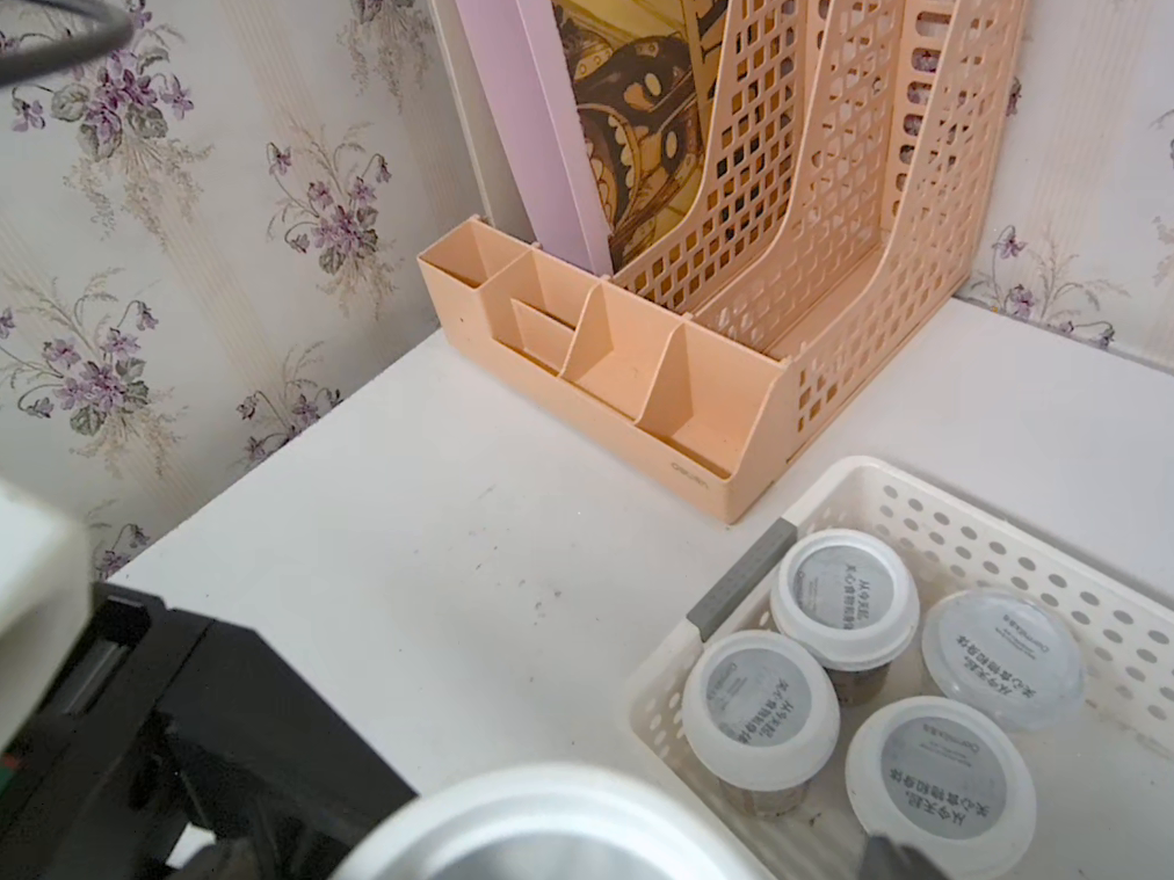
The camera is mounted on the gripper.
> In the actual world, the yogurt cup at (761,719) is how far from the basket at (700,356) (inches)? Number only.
9.9
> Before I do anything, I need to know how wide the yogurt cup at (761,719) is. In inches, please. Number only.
2.7
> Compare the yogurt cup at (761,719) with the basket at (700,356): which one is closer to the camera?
yogurt cup
